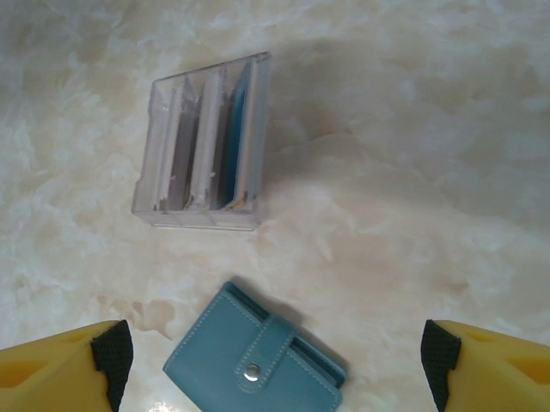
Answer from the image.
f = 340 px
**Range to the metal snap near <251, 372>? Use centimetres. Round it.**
21

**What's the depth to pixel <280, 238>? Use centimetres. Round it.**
25

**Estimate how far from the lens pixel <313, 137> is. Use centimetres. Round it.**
26

